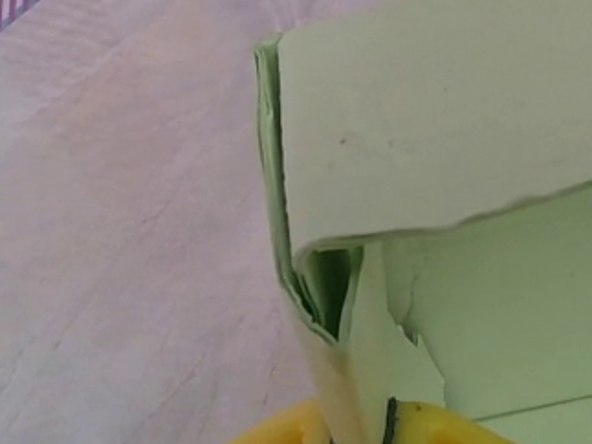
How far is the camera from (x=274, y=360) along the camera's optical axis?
7.23 inches

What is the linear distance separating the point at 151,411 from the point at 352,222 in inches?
5.48

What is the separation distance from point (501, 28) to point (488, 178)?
2.3cm

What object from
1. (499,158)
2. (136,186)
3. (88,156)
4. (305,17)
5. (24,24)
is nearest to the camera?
(499,158)

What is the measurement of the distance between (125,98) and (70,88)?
1.43 inches

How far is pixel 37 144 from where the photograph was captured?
11.86 inches

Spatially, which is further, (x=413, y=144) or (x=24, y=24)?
(x=24, y=24)

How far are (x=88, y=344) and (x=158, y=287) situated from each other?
0.079ft

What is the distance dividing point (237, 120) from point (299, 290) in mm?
208

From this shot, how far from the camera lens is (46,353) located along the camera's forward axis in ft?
0.699

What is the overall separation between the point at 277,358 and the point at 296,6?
0.185 m

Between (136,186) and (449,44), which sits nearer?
(449,44)

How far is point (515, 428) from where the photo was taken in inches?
5.53

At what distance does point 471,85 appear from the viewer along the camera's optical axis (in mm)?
69

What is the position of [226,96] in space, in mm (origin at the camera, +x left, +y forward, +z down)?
(26, 281, -49)

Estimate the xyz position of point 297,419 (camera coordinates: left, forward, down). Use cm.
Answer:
(0.0, 8.5, 2.3)

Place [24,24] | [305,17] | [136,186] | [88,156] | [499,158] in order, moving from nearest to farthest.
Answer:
1. [499,158]
2. [136,186]
3. [88,156]
4. [305,17]
5. [24,24]

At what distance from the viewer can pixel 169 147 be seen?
0.268 metres

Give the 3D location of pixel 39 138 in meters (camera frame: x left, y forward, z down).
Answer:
(0.104, 0.303, -0.034)

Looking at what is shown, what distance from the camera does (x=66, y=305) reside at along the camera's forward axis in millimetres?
224

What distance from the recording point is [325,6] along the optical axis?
1.010 ft

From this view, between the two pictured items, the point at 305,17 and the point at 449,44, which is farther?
the point at 305,17

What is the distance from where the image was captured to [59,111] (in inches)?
12.42
